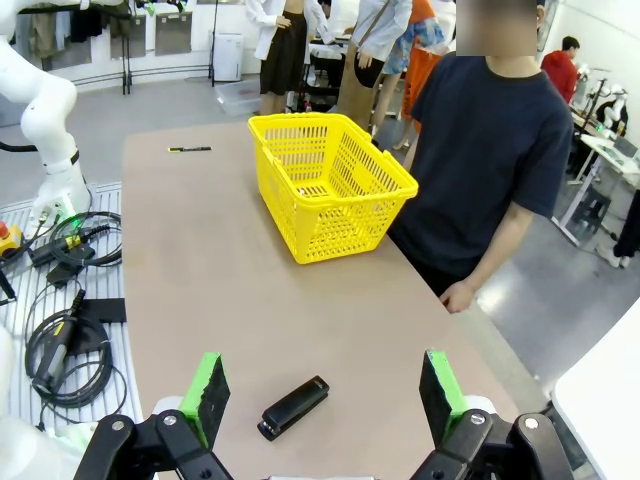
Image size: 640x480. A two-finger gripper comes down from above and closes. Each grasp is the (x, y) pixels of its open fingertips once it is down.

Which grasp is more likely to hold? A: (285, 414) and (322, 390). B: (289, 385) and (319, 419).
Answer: B

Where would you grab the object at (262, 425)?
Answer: [[280, 387], [306, 435]]

